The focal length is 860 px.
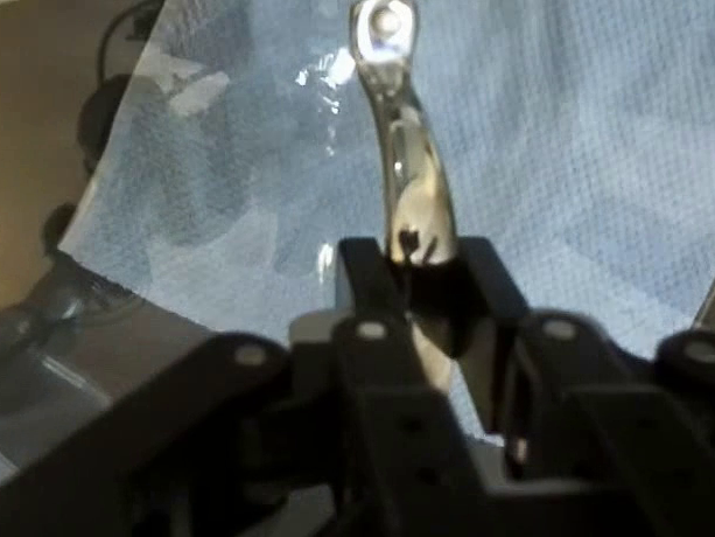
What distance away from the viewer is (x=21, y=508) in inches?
3.51

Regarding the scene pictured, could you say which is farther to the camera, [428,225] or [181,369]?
[428,225]

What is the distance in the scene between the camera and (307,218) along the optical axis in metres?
0.38

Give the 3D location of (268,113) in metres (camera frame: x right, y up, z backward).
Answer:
(-0.038, 0.066, -0.360)

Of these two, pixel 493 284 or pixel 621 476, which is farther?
pixel 493 284

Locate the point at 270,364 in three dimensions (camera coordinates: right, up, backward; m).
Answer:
(-0.012, -0.013, -0.119)

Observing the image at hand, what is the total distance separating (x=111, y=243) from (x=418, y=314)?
23.5 centimetres

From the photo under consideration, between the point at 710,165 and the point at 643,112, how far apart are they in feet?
0.13

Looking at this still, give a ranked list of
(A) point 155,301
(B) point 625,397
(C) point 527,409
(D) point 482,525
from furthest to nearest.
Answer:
1. (A) point 155,301
2. (C) point 527,409
3. (B) point 625,397
4. (D) point 482,525

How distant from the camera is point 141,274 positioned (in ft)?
1.22

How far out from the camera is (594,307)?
40.8 cm

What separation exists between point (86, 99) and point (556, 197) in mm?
210

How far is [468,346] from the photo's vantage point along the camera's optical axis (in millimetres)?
161

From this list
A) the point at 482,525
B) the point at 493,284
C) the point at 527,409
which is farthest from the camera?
the point at 493,284

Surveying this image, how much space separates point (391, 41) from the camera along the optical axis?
0.17 m

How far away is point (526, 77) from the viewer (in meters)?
0.38

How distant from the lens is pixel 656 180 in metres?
0.40

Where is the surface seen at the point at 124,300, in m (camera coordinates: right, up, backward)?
(-0.104, -0.014, -0.373)

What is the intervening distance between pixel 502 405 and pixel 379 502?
0.200 feet

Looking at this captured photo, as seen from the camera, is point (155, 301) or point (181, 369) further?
point (155, 301)

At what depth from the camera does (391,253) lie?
166 millimetres

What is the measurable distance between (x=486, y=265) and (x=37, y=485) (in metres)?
0.09
